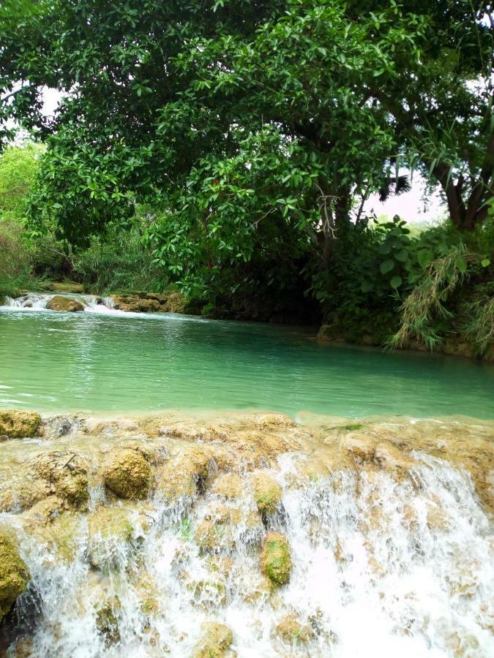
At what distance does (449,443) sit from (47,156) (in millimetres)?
7332

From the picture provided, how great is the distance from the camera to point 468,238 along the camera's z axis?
10977 mm

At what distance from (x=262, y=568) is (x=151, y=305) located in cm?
2065

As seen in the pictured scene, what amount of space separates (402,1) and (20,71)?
7562 mm

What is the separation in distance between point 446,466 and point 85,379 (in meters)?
4.04

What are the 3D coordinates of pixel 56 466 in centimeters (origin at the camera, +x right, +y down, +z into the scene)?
(-126, 91, 347)

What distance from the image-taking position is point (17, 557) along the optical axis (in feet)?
9.12

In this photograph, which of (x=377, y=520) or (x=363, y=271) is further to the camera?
(x=363, y=271)

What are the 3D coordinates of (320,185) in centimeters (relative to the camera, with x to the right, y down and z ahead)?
(152, -296, 1079)

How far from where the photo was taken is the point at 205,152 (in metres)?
9.35

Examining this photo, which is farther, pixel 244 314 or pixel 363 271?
pixel 244 314

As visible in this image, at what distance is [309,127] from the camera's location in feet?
32.7

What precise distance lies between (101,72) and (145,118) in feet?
3.91

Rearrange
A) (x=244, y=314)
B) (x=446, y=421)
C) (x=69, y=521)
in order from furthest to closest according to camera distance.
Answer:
1. (x=244, y=314)
2. (x=446, y=421)
3. (x=69, y=521)

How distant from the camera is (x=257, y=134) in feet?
25.4

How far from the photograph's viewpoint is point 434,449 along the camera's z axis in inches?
172

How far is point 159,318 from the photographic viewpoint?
18984 millimetres

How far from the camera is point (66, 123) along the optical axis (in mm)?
9945

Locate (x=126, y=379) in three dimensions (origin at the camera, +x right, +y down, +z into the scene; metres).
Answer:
(-1.46, 0.62, 6.38)

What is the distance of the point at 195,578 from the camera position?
3.27m

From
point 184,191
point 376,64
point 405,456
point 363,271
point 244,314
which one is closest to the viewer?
point 405,456

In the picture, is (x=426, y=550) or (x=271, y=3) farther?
(x=271, y=3)

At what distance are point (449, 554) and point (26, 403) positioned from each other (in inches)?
148
